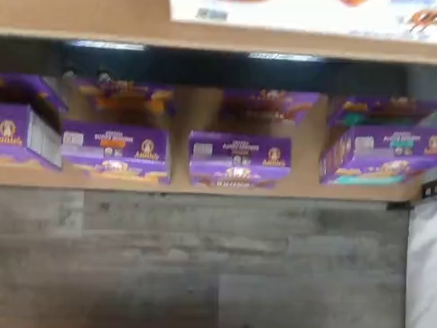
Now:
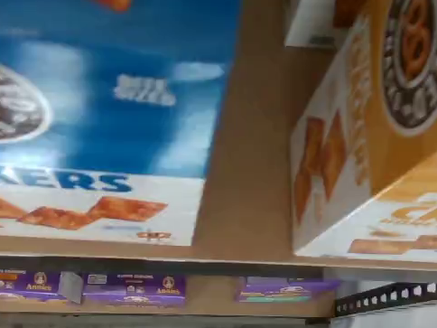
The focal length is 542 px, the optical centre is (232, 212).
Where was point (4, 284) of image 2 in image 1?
[113, 151]
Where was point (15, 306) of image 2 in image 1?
[107, 183]
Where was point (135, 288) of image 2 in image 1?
[242, 159]
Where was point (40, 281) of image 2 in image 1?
[147, 150]
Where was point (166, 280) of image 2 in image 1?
[272, 152]
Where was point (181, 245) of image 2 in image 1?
[431, 41]
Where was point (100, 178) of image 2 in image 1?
out of view
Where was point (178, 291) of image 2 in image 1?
[283, 163]
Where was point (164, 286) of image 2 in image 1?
[270, 158]
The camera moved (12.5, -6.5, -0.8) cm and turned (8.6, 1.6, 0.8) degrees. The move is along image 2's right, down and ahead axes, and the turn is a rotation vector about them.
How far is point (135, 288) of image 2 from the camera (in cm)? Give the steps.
Match in image 1: (242, 159)
Lens distortion: small
Without the rotation = (242, 159) rotated by (-8.6, -1.6, -0.8) degrees = (227, 241)
Shift in x = 227 - 135 = 92 px
Pixels from centre = 227 - 232 = -5 px
Depth = (focal length * move right - pixels from centre * move ahead) / shift = (542 * 12.5 - (-5) * (-0.8)) / 92 = (6775 - 4) / 92 = 6771 / 92 = 73.6 cm
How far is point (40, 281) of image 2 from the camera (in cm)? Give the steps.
Match in image 1: (147, 150)
Lens distortion: small
Without the rotation = (147, 150) rotated by (-8.6, -1.6, -0.8) degrees = (132, 233)
Shift in x = 132 - 40 = 92 px
Pixels from centre = 132 - 232 = -100 px
Depth = (focal length * move right - pixels from centre * move ahead) / shift = (542 * 12.5 - (-100) * (-0.8)) / 92 = (6775 - 80) / 92 = 6695 / 92 = 72.8 cm
